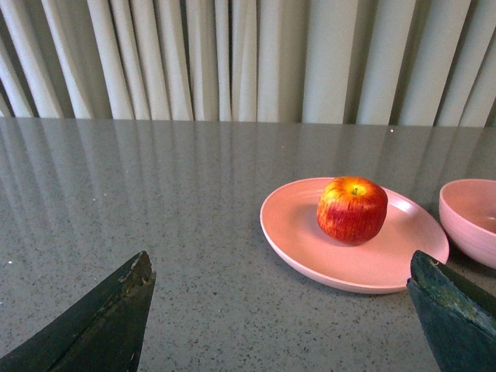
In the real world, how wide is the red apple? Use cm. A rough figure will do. 7
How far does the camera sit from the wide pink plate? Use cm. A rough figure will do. 36
